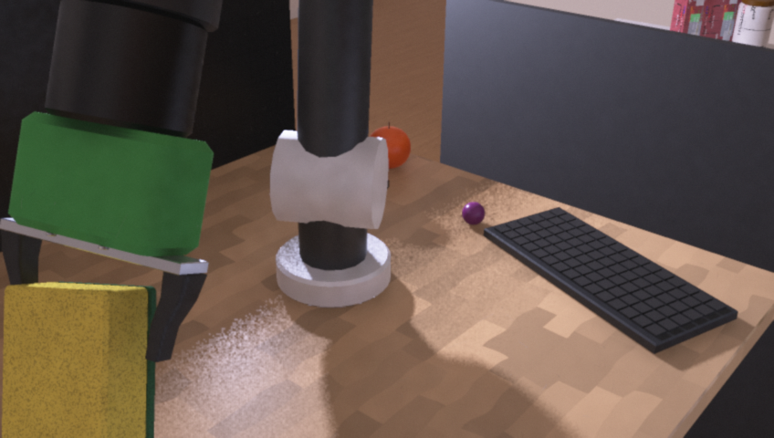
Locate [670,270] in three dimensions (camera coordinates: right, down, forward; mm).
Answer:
(352, 64, 1036)

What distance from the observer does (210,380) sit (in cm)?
83.9

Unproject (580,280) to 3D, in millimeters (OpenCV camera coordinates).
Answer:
(227, 73, 981)

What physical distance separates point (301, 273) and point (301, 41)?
261 millimetres

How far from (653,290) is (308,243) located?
0.40m

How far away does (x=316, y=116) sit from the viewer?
896 millimetres

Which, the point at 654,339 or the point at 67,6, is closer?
the point at 67,6

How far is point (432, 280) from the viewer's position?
101.1 centimetres

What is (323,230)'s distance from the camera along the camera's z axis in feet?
3.08

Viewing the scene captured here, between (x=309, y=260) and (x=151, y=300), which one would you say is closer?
(x=151, y=300)

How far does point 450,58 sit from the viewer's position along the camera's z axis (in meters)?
1.69

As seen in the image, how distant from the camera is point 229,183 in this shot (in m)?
1.25

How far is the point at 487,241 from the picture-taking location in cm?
109.9

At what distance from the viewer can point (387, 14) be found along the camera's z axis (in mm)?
5792

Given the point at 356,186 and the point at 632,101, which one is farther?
the point at 632,101

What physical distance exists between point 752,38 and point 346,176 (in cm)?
160.2

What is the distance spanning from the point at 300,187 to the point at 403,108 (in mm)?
3240

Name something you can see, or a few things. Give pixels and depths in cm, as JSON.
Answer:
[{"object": "ball", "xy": [473, 213], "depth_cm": 112.0}]
